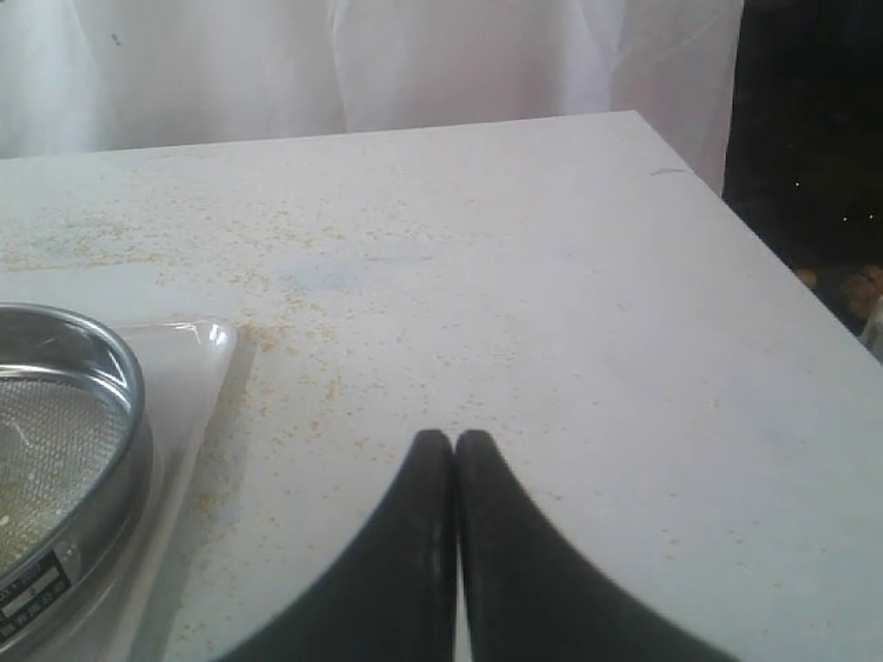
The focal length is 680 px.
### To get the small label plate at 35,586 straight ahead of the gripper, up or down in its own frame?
down

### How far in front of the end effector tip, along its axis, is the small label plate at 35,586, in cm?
9.3 cm

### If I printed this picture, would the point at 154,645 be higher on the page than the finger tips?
no

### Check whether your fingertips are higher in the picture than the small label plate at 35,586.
yes

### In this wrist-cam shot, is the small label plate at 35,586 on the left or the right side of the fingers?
left

